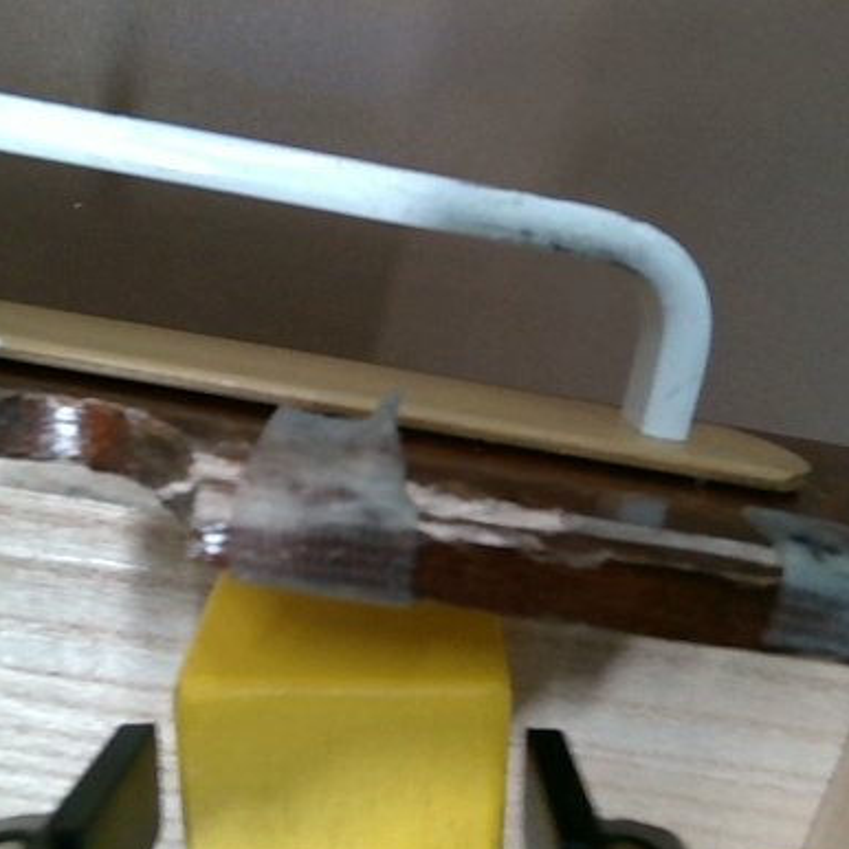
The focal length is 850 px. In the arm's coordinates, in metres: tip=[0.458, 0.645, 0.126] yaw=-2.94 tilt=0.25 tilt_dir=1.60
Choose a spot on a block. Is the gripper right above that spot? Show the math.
Block: pixel (344, 788)
Going straight down, the gripper lands at: (347, 768)
Gap right in the image ≈ 0.004 m
Gap up in the image ≈ 0.024 m (as if seen from straight overhead; perspective puts the point's pixel below the landing spot)
Image right, in the arm's axes = (cos(yaw), sin(yaw)) = (cos(-2.94), sin(-2.94)) = (-0.980, -0.200)
Image up, in the arm's axes = (-sin(yaw), cos(yaw)) = (0.200, -0.980)
Move = gap right · image right + gap up · image up = 0.004 · (-0.980, -0.200) + 0.024 · (0.200, -0.980) = (0.001, -0.024) m
Target = tip + move = (0.458, 0.645) + (0.001, -0.024) = (0.459, 0.621) m
Length of the move = √(0.001² + (-0.024)²) = 0.024 m
Lined up (within 0.02 m)? 0.024 ≥ 0.02, so no
